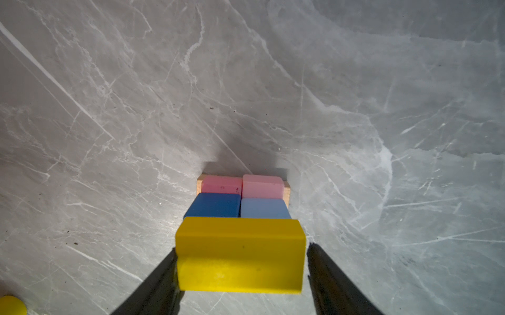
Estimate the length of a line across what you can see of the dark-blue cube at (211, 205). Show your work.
Physical size ~ 3.0 cm
Opposite edges: (190, 206), (240, 204)
Apparent size = sqrt((240 - 190)**2 + (206 - 204)**2) = 50 px
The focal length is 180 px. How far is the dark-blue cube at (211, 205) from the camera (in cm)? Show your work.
Distance = focal length * physical size / apparent size = 180 * 3.0 / 50 = 10.8 cm
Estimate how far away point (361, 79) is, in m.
0.138
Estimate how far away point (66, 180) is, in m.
0.157
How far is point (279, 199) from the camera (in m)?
0.125
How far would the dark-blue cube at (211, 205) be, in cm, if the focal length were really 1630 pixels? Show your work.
Distance = focal length * physical size / apparent size = 1630 * 3.0 / 50 = 97.8 cm
